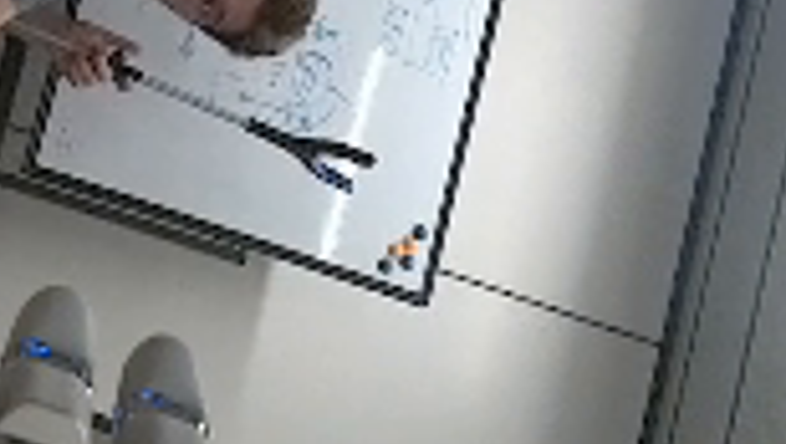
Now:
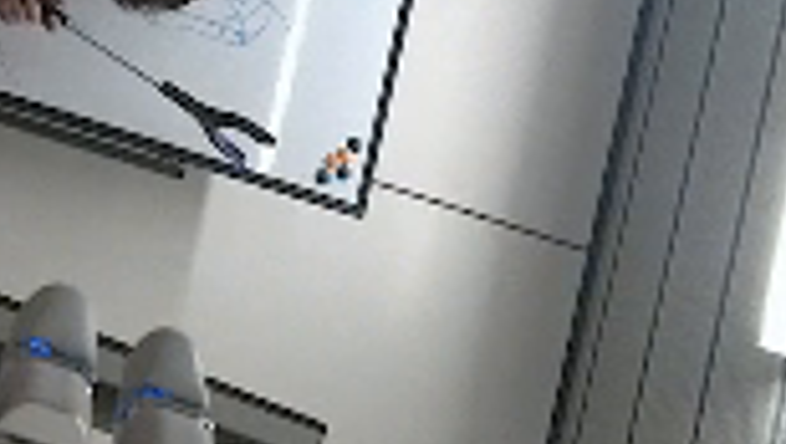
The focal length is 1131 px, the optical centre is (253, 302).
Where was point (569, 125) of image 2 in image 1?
[640, 216]
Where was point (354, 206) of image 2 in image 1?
[420, 296]
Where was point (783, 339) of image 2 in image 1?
out of view
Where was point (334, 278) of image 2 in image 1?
[397, 372]
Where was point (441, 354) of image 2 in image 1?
out of view
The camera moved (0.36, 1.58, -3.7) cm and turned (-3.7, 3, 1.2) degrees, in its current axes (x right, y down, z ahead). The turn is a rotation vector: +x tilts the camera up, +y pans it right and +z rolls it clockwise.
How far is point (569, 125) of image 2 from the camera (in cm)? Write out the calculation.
Match in image 1: (640, 216)
Lens distortion: small, but non-square pixels can throw off triangulation
Estimated depth ≈ 263.0 cm
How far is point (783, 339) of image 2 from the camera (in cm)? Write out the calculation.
Match in image 1: out of view, so can't triangulate
Estimated depth ≈ 186.5 cm
